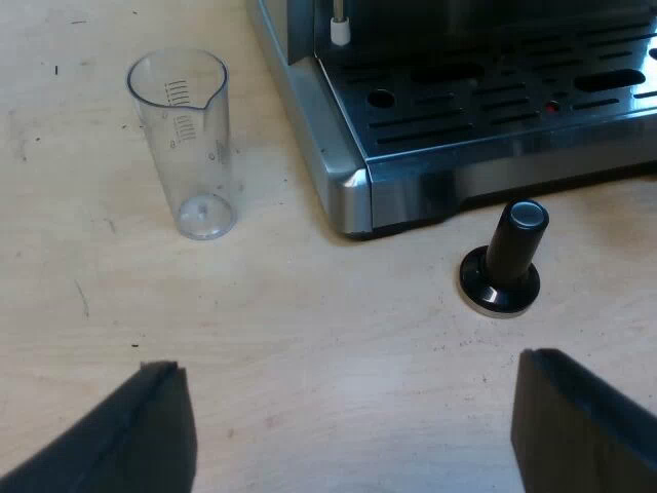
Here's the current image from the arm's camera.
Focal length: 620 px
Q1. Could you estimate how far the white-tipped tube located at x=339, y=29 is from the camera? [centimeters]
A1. Somewhere near 40.0 cm.

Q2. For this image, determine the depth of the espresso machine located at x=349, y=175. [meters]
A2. The camera is 0.373 m from the espresso machine located at x=349, y=175.

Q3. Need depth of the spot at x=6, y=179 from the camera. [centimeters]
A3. 42.7 cm, roughly.

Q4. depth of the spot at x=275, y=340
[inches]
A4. I'd say 14.3 in.

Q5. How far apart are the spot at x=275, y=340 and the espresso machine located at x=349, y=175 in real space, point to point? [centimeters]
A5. Straight line: 10.8 cm.

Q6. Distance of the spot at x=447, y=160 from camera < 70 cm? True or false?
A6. True

